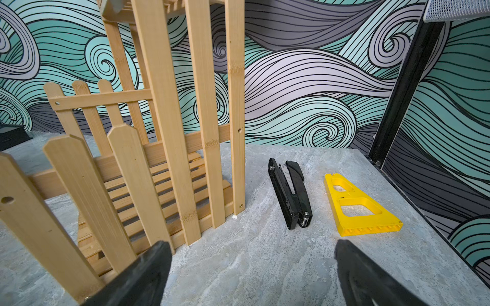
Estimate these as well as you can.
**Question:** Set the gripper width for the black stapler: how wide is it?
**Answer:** 0.049m

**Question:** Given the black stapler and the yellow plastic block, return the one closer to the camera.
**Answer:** The yellow plastic block

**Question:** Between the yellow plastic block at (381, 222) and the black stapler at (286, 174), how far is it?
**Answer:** 0.157m

